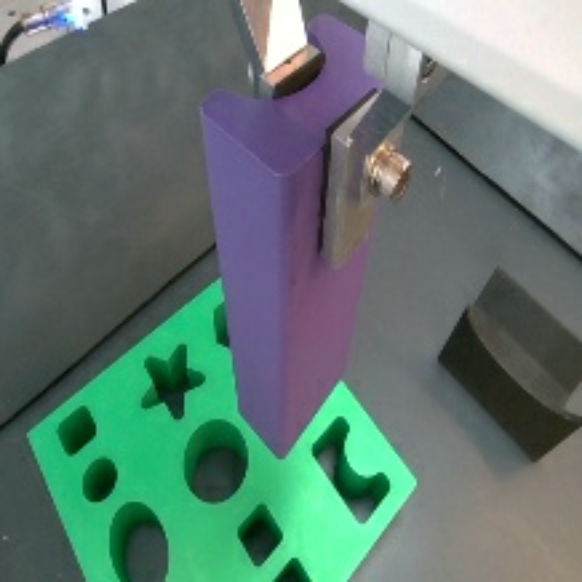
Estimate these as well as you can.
distance from camera to the spot at pixel (278, 364) in inches? Number only. 6.9
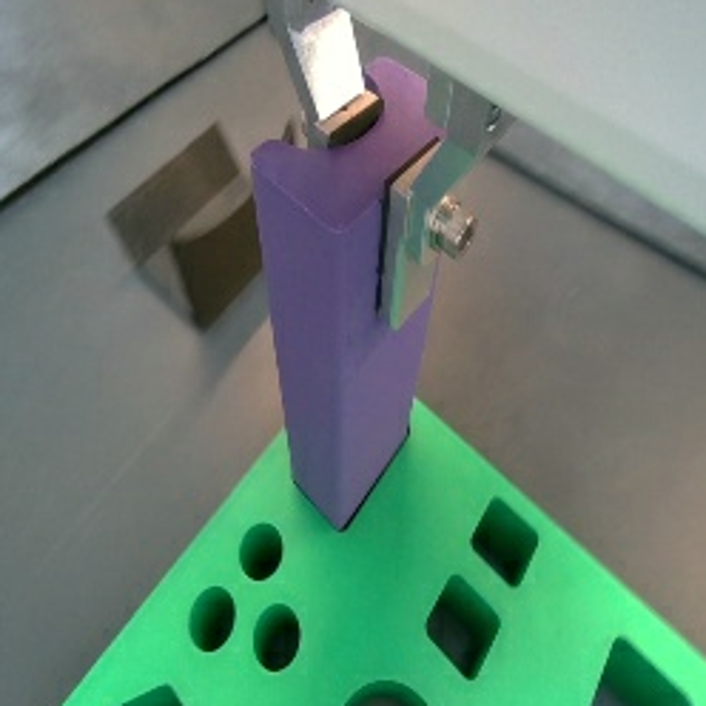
distance from camera to the spot at pixel (35, 348) in inches? Number only. 13.2
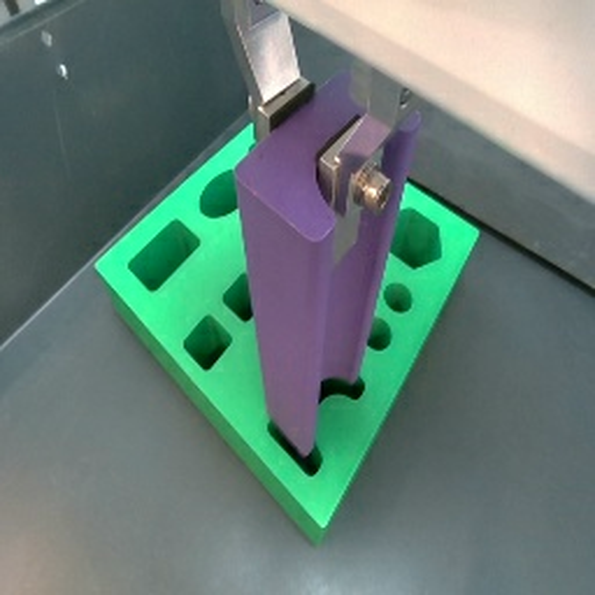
distance from camera to the spot at pixel (242, 291) in inches? Number only. 11.7
